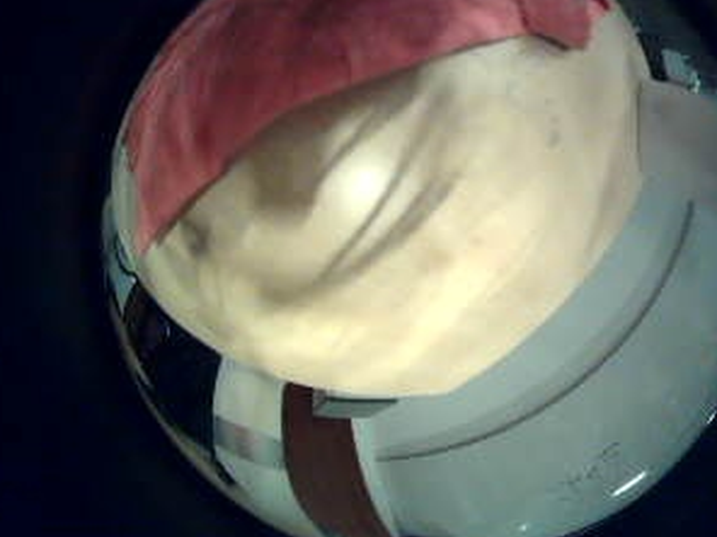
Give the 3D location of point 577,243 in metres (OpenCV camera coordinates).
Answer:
(0.227, -0.015, 0.097)

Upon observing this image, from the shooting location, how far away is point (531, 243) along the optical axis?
99mm

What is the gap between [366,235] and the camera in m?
0.100

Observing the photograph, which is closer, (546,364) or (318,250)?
(318,250)

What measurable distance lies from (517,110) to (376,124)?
0.080 metres

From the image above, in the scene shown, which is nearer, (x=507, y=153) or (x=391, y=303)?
(x=507, y=153)

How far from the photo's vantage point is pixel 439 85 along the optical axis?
0.164 feet

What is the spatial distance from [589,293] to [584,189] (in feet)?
2.032

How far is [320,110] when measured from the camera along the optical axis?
6.3cm

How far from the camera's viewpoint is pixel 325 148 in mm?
74

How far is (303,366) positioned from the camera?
192mm

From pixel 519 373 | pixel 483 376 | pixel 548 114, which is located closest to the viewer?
pixel 548 114

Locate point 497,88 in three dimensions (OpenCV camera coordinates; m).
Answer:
(0.061, -0.091, 0.043)

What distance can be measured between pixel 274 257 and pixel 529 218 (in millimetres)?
172

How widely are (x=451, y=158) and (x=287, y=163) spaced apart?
81mm

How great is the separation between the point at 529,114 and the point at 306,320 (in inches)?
8.04

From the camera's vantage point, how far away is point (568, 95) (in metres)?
0.025

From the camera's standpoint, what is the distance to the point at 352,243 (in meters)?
0.103

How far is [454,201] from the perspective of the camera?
8.5 centimetres

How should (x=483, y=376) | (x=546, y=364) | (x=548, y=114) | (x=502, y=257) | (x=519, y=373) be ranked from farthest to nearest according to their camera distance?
1. (x=483, y=376)
2. (x=519, y=373)
3. (x=546, y=364)
4. (x=502, y=257)
5. (x=548, y=114)

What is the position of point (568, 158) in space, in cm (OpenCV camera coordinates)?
(14.2, -7.6, 5.3)

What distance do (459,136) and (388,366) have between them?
221mm
